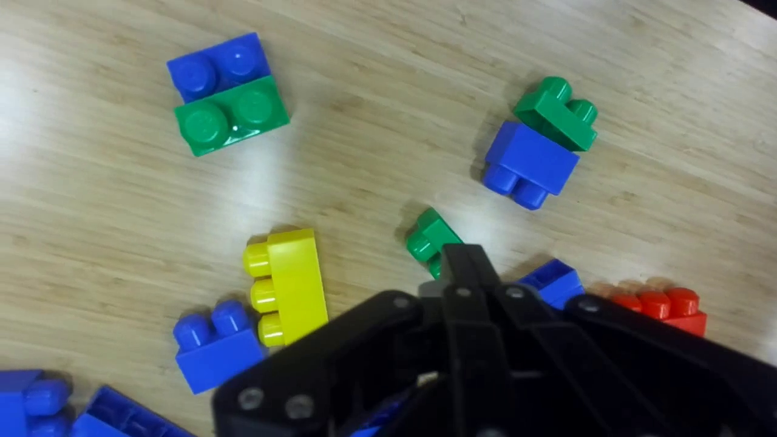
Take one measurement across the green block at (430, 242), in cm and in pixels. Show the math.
Physical span ≈ 3.9 cm
Edge pixels: (415, 259), (448, 225)
Span in pixels = sqrt((448 - 415)^2 + (259 - 225)^2) = 47 px
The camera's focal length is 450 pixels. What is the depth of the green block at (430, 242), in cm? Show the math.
Distance = focal length * physical span / span in pixels = 450 * 3.9 / 47 = 37.3 cm
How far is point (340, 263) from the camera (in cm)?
38.8
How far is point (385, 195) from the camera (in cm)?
38.0
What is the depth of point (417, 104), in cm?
36.5
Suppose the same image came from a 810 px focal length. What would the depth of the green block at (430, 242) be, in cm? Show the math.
Distance = focal length * physical span / span in pixels = 810 * 3.9 / 47 = 67.2 cm
